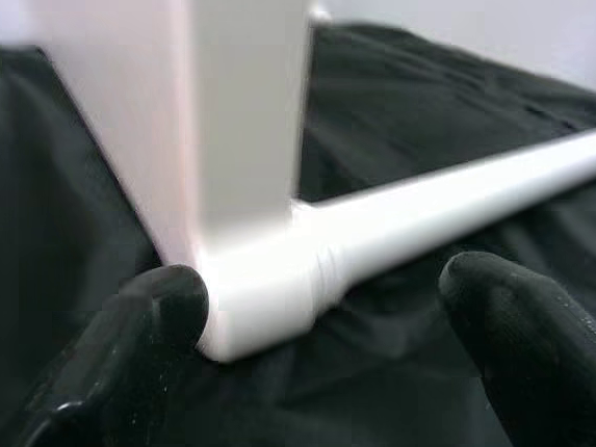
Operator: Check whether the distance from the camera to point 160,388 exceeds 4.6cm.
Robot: Yes
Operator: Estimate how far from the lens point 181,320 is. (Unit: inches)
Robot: About 3.3in
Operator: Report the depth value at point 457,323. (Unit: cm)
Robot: About 9.1cm
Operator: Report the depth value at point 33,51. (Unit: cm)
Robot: About 40.8cm
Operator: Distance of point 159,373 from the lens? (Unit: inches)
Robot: About 2.9in
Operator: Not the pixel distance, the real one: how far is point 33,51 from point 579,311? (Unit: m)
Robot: About 0.493m
